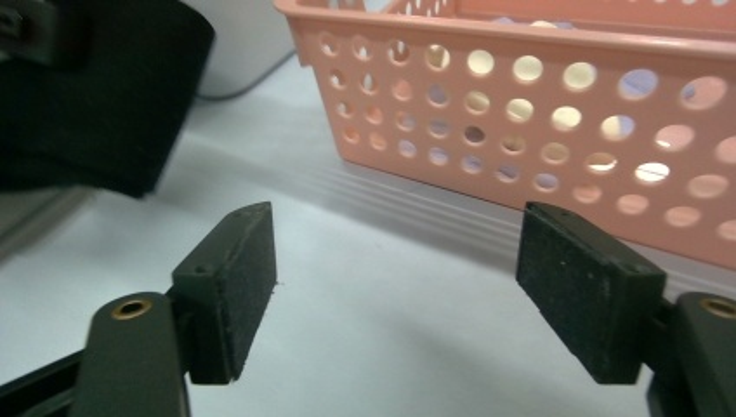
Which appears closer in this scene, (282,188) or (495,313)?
(495,313)

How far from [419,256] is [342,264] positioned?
0.107 feet

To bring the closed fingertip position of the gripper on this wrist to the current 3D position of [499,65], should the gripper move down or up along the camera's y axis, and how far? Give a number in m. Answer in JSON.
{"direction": "up", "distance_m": 0.052}

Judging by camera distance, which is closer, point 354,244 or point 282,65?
point 354,244

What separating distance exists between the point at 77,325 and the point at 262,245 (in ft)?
0.420

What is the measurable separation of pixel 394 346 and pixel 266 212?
2.93 inches

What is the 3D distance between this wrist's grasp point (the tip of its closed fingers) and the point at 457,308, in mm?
50

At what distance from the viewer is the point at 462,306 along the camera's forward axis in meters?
0.142

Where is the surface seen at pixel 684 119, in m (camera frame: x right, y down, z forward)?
(0.090, -0.025, 0.106)

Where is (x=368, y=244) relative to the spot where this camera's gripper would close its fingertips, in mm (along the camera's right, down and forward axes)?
(-8, 9, 54)

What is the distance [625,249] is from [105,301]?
0.193 metres

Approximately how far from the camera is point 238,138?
0.233m

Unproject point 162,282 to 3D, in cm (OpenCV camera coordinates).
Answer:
(-9.2, 3.3, 16.8)

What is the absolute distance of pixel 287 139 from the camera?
225mm

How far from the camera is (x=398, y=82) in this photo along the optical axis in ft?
0.478

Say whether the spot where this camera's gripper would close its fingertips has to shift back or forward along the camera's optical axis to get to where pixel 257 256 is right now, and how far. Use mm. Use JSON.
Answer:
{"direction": "back", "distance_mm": 27}

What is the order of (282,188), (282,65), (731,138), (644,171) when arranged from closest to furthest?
(731,138) → (644,171) → (282,188) → (282,65)

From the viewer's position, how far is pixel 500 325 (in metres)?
0.136

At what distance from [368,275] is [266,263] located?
72mm

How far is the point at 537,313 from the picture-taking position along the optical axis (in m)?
0.137

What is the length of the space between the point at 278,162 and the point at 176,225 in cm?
6.2

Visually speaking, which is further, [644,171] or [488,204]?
[488,204]

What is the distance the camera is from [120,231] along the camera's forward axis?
192mm

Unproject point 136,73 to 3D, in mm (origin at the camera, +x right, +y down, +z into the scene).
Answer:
(-95, -55, 154)

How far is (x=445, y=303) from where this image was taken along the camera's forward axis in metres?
0.144

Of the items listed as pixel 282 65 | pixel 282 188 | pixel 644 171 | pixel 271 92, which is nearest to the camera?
pixel 644 171

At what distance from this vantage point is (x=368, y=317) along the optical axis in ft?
0.475
